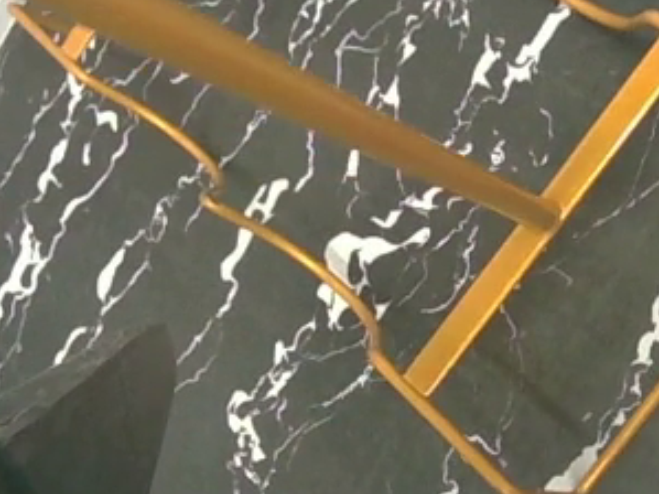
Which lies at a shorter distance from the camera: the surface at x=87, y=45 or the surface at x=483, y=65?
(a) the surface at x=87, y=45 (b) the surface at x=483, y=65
(b)

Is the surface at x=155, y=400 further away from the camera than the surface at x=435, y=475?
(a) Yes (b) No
(b)

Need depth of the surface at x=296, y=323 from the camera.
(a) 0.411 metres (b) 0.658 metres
(a)

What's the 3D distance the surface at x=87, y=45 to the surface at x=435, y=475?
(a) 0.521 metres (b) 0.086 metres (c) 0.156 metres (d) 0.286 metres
(d)

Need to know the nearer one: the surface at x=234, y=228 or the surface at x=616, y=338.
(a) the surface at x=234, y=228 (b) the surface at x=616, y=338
(b)

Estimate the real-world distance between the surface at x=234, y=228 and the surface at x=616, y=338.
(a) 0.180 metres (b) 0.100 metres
(a)

